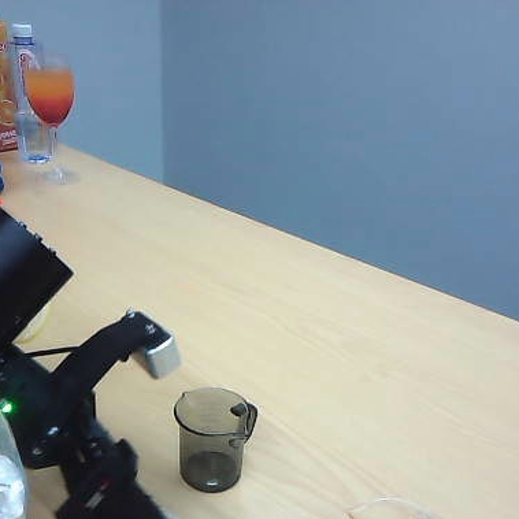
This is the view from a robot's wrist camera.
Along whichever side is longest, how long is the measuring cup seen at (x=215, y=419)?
0.083 m
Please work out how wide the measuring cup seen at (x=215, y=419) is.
0.051 m
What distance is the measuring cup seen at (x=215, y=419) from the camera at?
0.489 m
